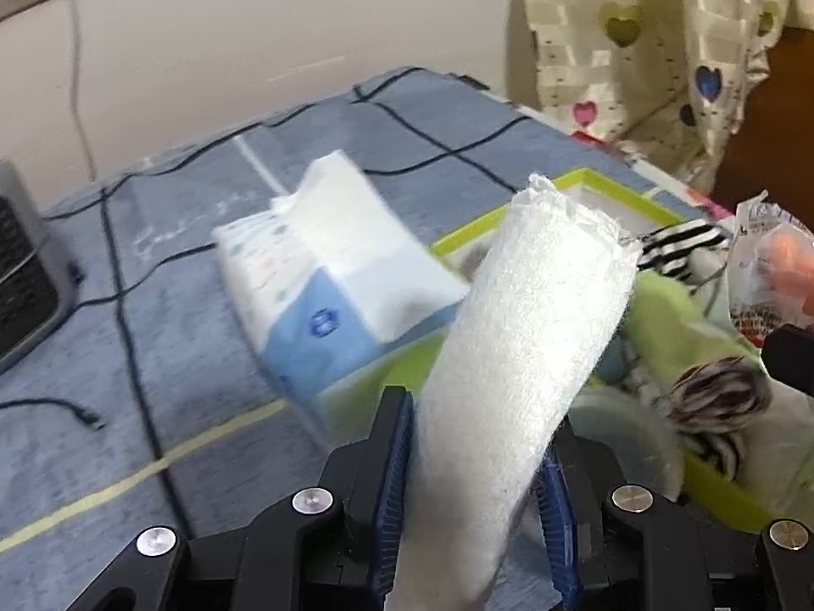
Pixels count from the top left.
Which side of the blue-and-white tissue pack, left or right from the camera's view, is farther from the striped sock roll for a hand to reach in?
left
Cutting a strip off one side of this photo to lose the striped sock roll but keep the blue-and-white tissue pack, which side should I cut, right or left?
right
If the photo is cropped starting at the lower edge, would the blue-and-white tissue pack be removed before the striped sock roll?
no
